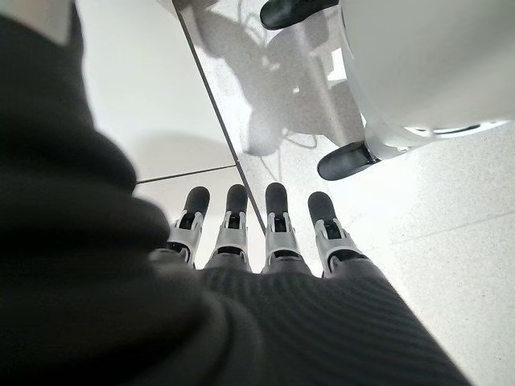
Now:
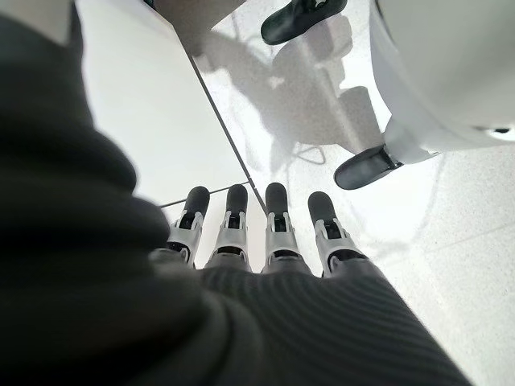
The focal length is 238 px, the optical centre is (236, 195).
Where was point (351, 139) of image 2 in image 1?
[336, 132]
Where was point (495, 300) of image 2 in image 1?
[450, 291]
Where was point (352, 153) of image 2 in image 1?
[336, 146]
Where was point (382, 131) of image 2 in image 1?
[364, 127]
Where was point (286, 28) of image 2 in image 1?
[285, 14]
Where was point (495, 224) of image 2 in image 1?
[458, 222]
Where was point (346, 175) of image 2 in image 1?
[328, 167]
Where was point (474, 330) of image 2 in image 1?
[429, 316]
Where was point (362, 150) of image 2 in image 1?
[346, 144]
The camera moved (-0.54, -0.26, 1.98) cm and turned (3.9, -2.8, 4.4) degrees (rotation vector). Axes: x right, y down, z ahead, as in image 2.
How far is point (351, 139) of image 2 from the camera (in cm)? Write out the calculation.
In image 1: (336, 132)
Lens distortion: small
Corrected for the turn = (336, 132) rotated by (-3.9, 2.8, -4.4) degrees = (344, 140)
Disparity in x = 344 - 351 = -7 px, too small to triangulate
Depth by eye ≈ 51.8 cm
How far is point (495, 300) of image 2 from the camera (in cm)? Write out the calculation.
In image 1: (450, 291)
Lens distortion: too large to triangulate
Depth by eye ≈ 46.3 cm
